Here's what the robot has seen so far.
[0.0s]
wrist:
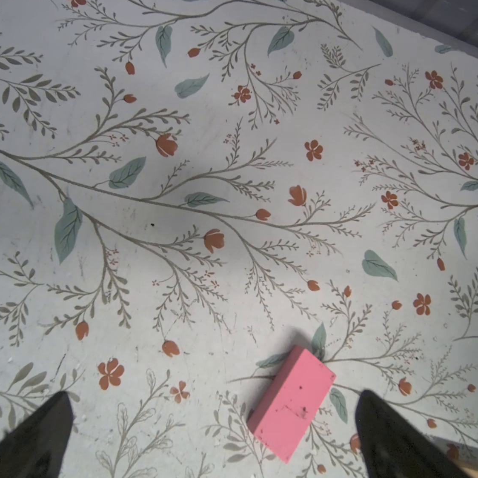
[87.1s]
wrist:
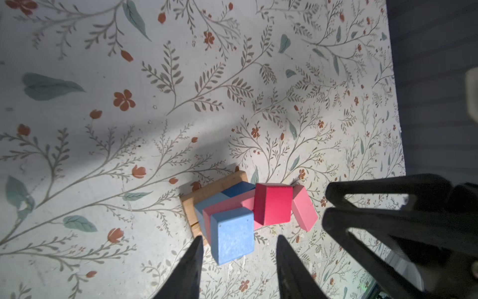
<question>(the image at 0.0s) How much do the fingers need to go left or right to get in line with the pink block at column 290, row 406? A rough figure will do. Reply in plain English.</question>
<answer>0.05 m right.</answer>
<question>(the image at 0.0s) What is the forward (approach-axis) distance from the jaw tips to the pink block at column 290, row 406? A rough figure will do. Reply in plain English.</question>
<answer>0.06 m more.</answer>
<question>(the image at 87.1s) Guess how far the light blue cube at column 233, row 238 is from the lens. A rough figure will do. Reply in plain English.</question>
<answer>Roughly 0.12 m.</answer>
